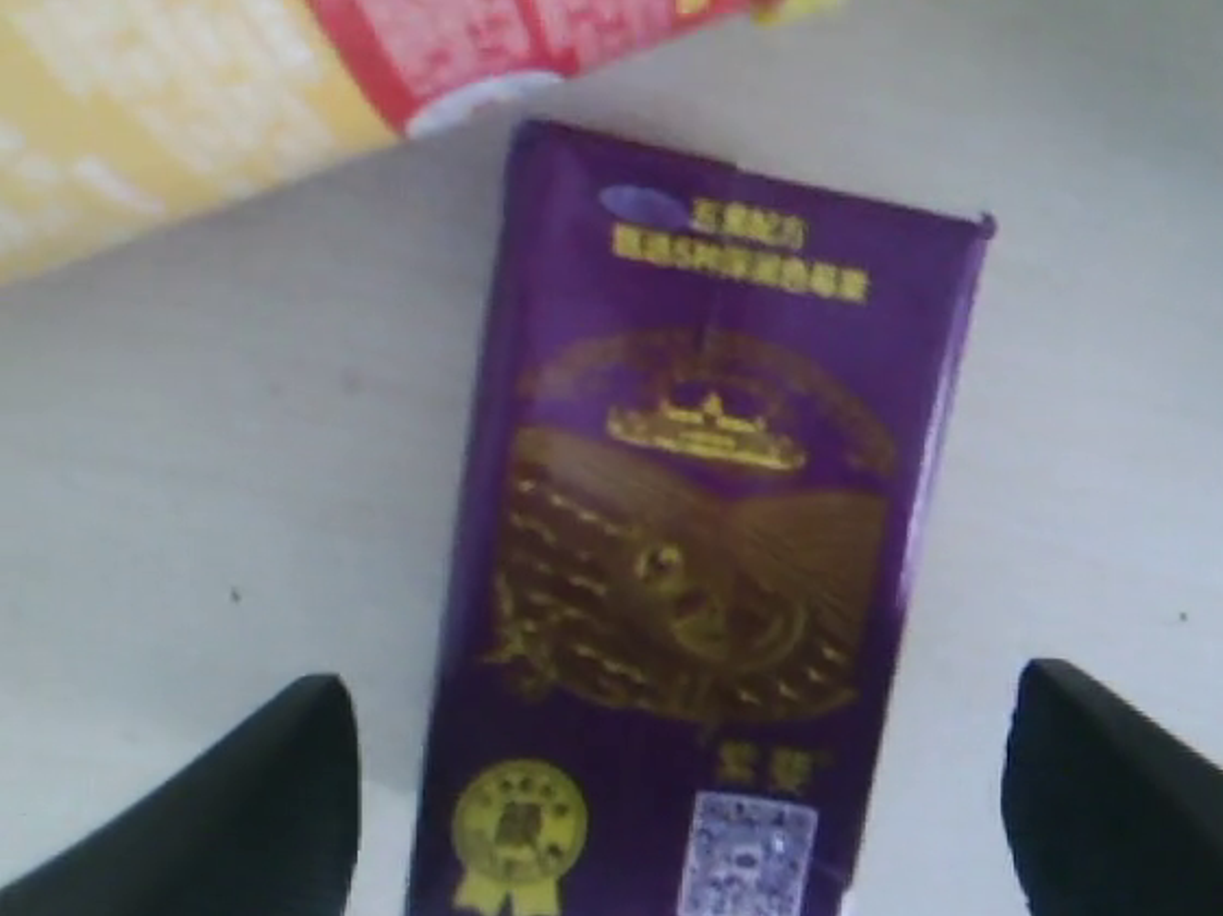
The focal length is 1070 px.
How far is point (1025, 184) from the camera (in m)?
0.139
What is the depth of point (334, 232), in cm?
13.3
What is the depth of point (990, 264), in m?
0.141
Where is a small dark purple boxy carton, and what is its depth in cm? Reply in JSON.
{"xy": [724, 343], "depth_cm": 10.6}
